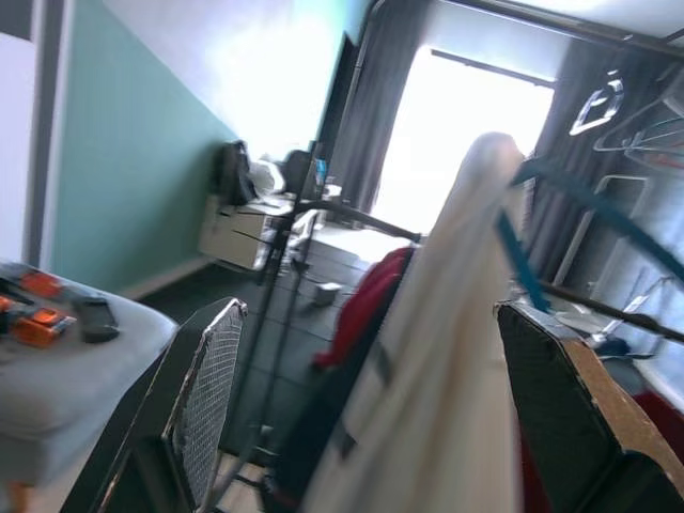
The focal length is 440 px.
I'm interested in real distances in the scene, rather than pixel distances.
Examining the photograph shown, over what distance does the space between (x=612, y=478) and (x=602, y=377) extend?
16 millimetres

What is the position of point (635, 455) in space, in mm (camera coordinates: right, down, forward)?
(43, 30, 63)

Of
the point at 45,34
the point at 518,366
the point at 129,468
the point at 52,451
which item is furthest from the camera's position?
the point at 45,34

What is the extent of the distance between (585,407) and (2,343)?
112.6 cm

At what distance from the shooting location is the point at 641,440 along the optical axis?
6.4 centimetres

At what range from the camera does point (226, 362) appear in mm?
92

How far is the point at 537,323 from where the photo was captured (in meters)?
0.090

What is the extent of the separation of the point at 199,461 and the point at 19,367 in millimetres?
1017

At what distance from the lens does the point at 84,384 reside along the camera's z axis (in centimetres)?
88.0

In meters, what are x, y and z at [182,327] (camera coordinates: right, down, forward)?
(-0.033, 0.015, 0.087)

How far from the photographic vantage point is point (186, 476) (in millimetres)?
70

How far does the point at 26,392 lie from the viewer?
81.5cm

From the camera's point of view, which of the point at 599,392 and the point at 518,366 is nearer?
the point at 599,392

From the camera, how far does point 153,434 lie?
0.064 meters

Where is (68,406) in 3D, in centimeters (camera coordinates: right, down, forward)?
(-53.3, 29.5, 83.2)

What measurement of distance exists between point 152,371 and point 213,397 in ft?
0.041

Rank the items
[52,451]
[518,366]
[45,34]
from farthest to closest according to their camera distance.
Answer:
[45,34], [52,451], [518,366]

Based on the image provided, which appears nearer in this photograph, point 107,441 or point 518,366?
point 107,441

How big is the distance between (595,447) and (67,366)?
1052mm

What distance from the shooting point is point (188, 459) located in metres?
0.070

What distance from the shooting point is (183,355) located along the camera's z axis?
78mm

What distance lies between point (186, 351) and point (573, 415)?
69 mm

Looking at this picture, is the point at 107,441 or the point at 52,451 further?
the point at 52,451
